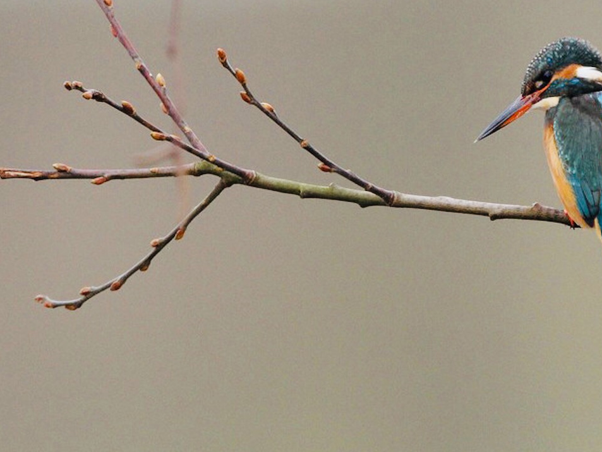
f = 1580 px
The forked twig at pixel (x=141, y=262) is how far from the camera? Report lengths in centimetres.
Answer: approximately 75.8 cm
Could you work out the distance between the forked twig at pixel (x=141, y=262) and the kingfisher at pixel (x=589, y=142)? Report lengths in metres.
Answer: approximately 0.313 m
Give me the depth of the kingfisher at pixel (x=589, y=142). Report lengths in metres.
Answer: approximately 0.953 m
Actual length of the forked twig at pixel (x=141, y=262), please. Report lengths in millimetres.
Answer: approximately 107 mm
